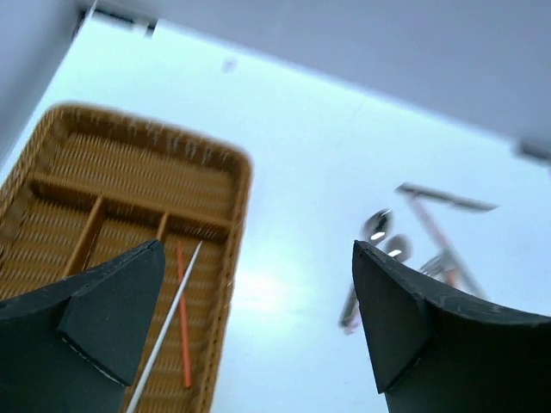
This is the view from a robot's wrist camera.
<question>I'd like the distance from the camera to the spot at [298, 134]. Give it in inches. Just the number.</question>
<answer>25.0</answer>
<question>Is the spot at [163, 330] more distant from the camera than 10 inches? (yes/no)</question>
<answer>Yes.</answer>
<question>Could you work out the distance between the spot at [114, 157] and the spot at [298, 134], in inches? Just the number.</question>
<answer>12.7</answer>
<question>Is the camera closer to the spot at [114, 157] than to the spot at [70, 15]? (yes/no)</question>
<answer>Yes.</answer>
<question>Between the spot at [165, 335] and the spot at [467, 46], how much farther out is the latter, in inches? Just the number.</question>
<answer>7.6</answer>
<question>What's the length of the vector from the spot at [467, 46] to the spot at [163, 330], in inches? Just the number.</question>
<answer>27.9</answer>
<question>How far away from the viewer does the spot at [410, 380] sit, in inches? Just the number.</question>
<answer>3.4</answer>
